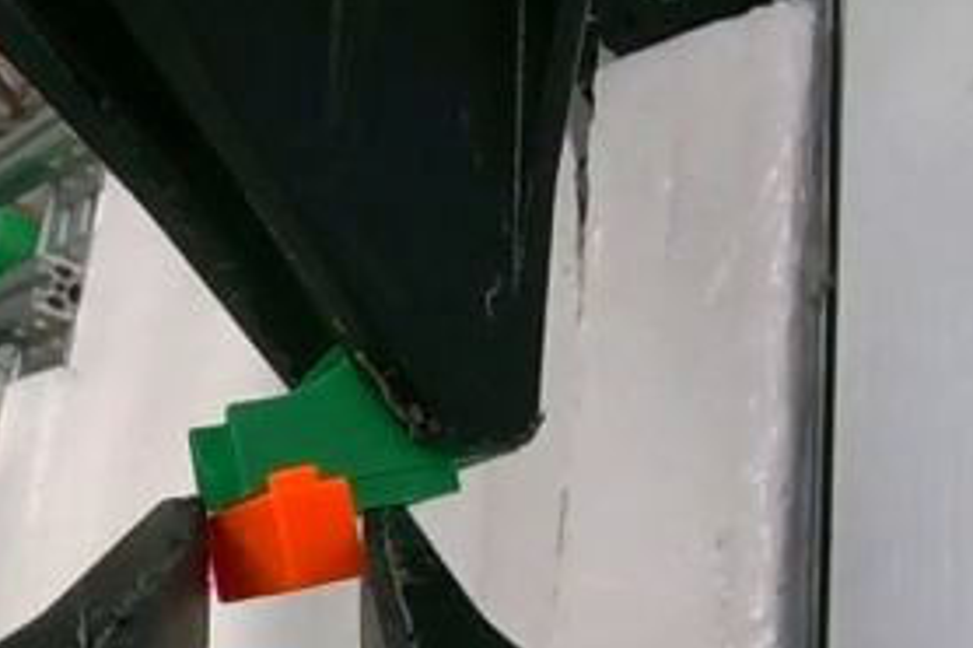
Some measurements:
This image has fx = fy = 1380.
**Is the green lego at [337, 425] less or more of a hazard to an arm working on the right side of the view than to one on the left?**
less

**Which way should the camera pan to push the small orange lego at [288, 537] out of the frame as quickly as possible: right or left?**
right

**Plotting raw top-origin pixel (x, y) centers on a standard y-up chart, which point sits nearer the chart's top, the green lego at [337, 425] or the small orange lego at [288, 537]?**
the small orange lego

